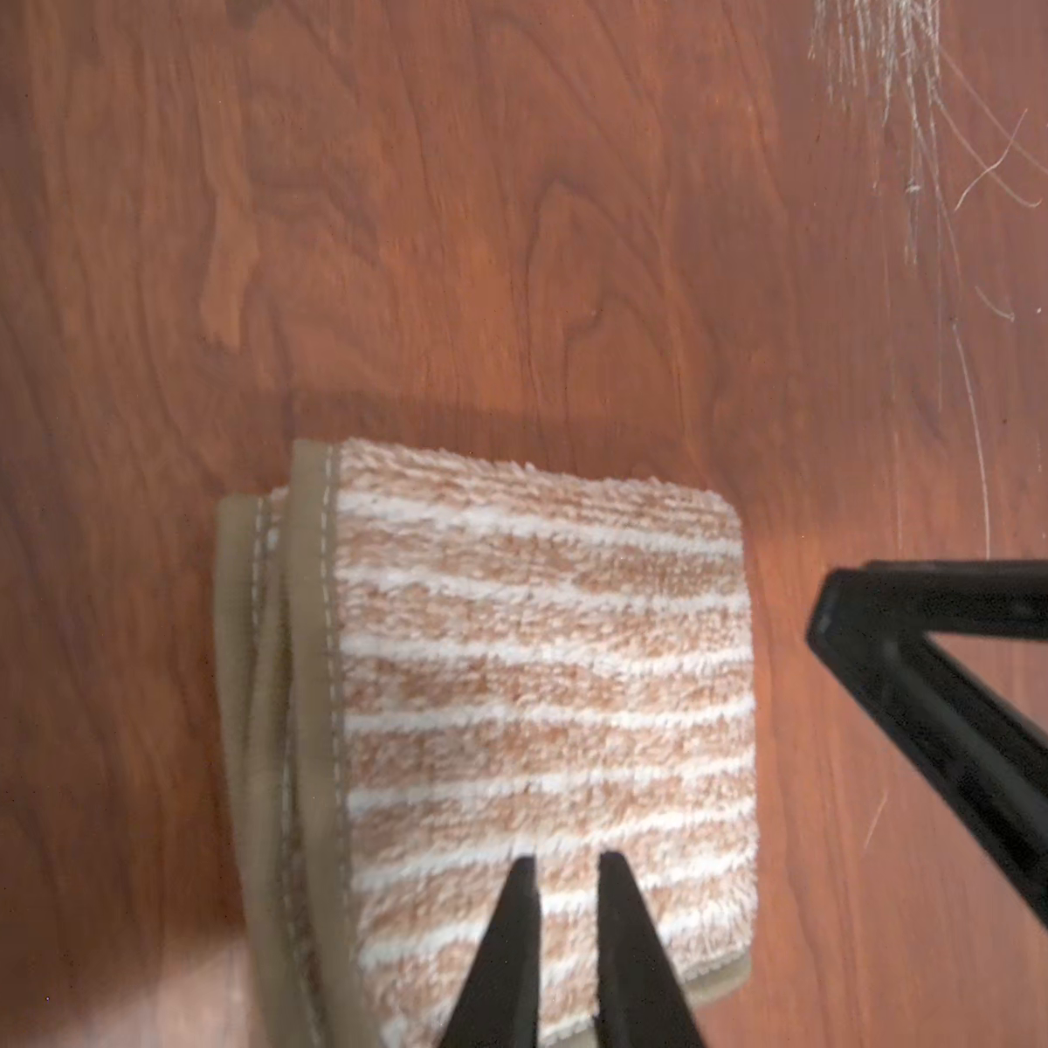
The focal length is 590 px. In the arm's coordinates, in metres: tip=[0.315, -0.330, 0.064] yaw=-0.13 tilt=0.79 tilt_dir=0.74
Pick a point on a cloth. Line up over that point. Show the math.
Cloth: at (485, 671)
Spot straight below the gripper: (505, 815)
Gap right in the image ≈ -0.005 m
Gap up in the image ≈ 0.028 m
Image right, in the arm's axes = (cos(yaw), sin(yaw)) = (cos(-0.13), sin(-0.13)) = (0.992, -0.130)
Image up, in the arm's axes = (-sin(yaw), cos(yaw)) = (0.130, 0.992)
Move = gap right × image right + gap up × image up = -0.005 × (0.992, -0.130) + 0.028 × (0.130, 0.992) = (-0.001, 0.028) m
Goal = tip + move = (0.315, -0.330) + (-0.001, 0.028) = (0.314, -0.302) m
Distance to move = √((-0.001)² + 0.028²) = 0.028 m
Lined up to begin with (within 0.02 m)? 0.028 ≥ 0.02, so no
